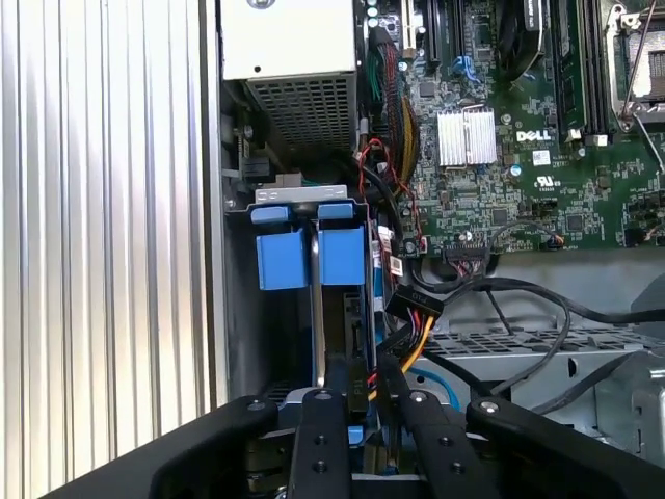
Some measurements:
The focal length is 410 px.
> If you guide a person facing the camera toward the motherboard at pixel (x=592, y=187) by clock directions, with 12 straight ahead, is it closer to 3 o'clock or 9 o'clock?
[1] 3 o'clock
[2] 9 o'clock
2
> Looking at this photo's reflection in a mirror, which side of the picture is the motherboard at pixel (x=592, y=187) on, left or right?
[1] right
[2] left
2
